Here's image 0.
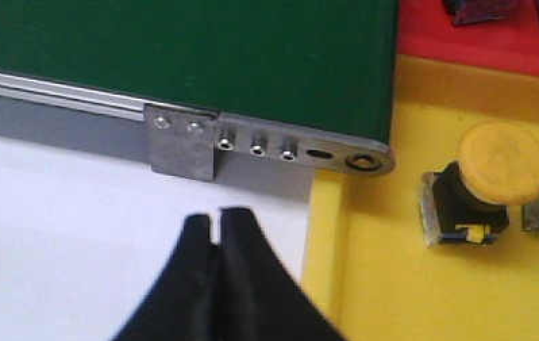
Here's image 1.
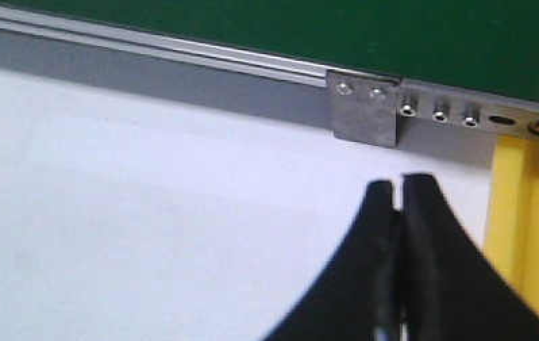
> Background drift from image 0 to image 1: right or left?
right
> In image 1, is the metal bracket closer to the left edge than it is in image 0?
no
